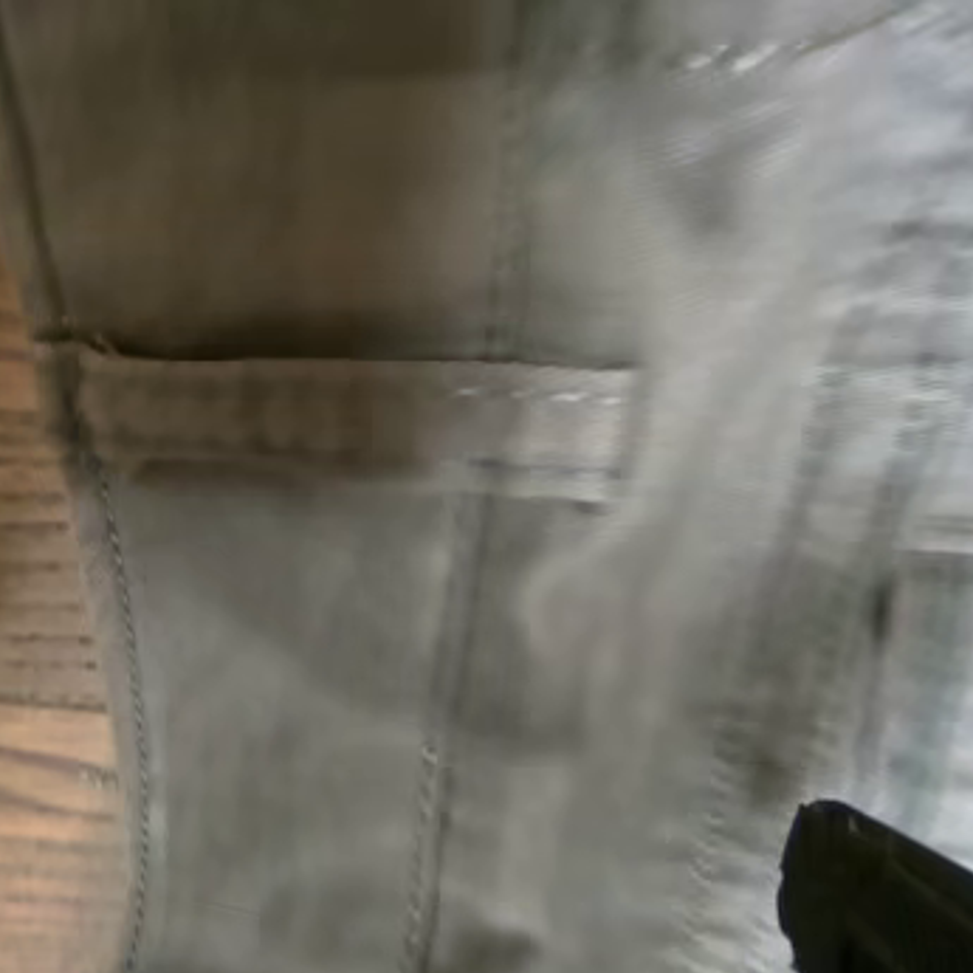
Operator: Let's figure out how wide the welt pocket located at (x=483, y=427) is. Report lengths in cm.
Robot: 1.3 centimeters.
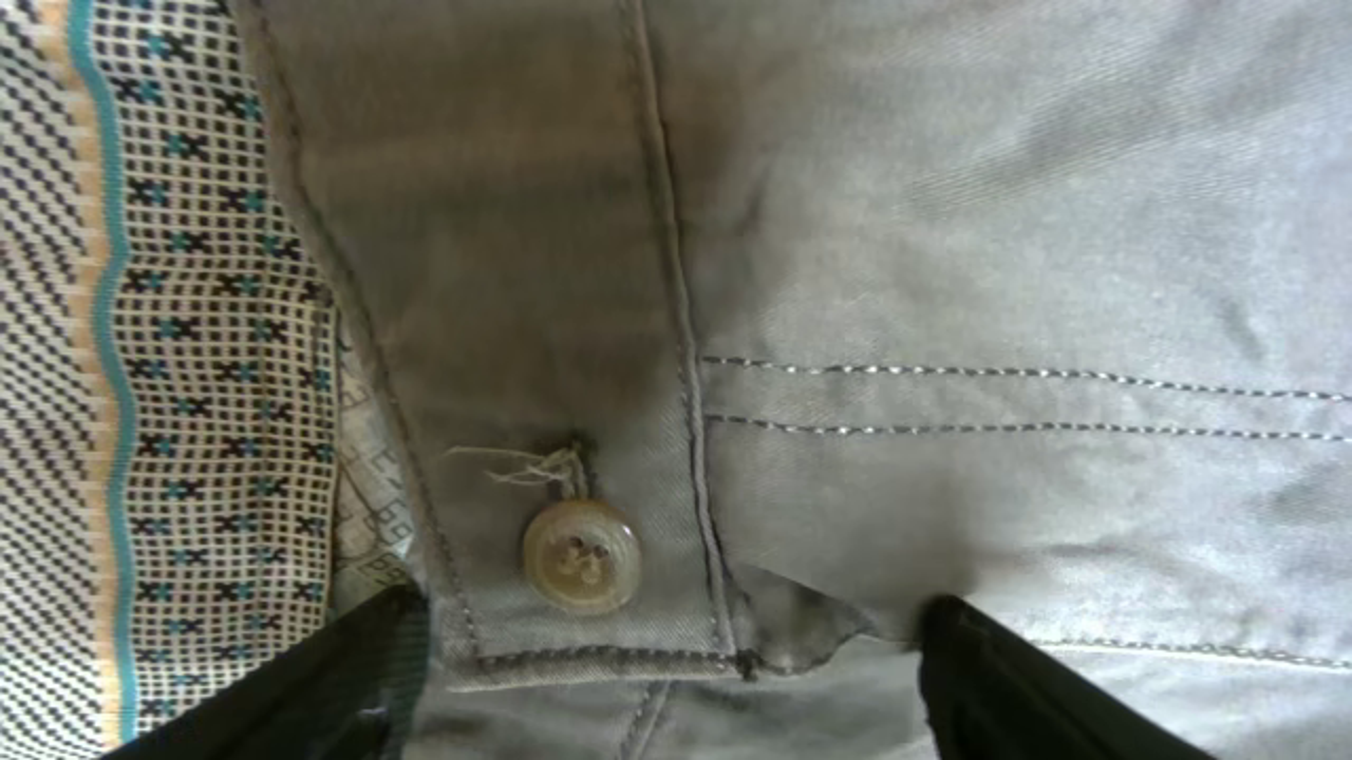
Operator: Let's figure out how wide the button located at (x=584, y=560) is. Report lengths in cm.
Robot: 1.5 centimeters.
